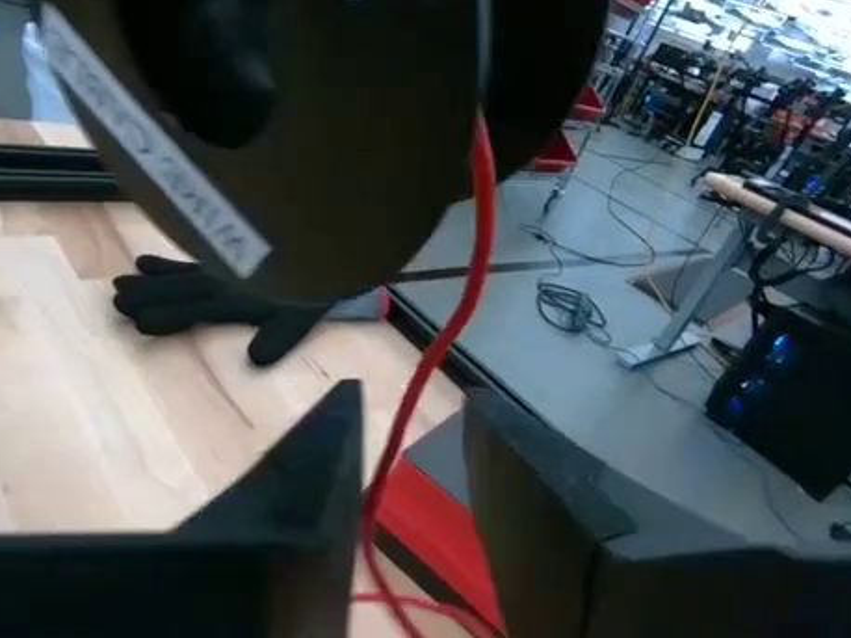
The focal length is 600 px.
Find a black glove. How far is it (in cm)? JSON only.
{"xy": [173, 296], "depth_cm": 42.7}
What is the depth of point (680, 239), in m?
4.020
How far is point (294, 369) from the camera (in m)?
0.430
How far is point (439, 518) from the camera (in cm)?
30.1
